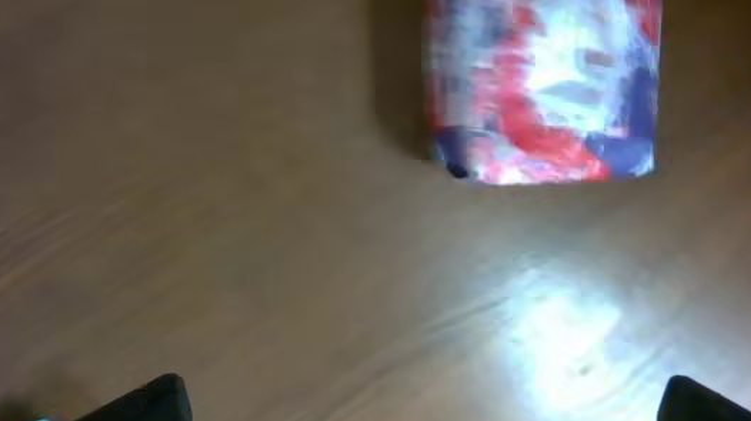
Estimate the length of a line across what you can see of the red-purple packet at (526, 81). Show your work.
True size ≈ 13.3 cm
Edges: (424, 81), (658, 81)
Apparent size = 658 - 424 = 234 px
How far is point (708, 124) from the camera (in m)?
0.35
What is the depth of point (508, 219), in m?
0.31
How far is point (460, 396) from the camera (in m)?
0.32
